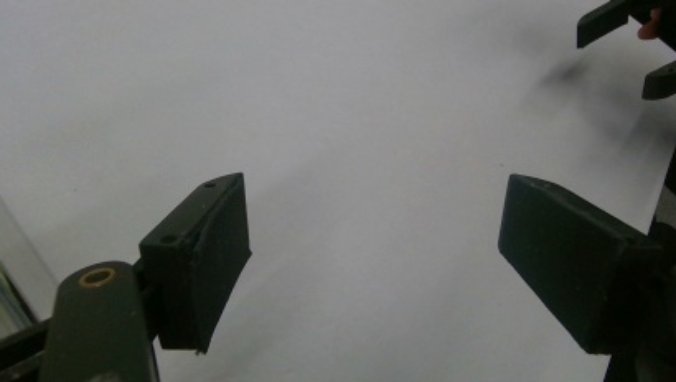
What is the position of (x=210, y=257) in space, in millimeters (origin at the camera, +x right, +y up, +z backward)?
(-27, -14, -77)

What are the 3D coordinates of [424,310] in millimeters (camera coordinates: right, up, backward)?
(44, -60, -181)

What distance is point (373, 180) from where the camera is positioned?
20.7 centimetres

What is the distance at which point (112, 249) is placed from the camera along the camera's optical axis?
0.150m

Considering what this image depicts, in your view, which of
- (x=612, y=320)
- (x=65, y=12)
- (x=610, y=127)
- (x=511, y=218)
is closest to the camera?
(x=612, y=320)

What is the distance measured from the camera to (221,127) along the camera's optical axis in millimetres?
192

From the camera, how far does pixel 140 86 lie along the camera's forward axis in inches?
7.41

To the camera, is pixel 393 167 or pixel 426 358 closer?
pixel 426 358

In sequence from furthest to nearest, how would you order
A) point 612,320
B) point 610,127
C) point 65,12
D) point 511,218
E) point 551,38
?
1. point 551,38
2. point 610,127
3. point 65,12
4. point 511,218
5. point 612,320

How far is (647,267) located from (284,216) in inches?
5.58

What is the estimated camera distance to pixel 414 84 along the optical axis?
0.255 meters

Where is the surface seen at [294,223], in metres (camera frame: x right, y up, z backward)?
(-0.022, -0.016, -0.180)

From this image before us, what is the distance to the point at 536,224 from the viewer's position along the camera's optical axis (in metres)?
0.090

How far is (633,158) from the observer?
0.983ft

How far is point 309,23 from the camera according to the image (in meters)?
0.249

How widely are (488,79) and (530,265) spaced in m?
0.234

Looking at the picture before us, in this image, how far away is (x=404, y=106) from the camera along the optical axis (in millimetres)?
241

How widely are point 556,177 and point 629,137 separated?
4.58 inches

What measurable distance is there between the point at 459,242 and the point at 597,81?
0.257 meters

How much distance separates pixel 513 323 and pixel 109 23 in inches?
10.98

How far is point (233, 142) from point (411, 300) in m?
0.124

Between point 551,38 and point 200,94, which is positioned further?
point 551,38

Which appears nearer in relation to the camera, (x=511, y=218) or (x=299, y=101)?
(x=511, y=218)
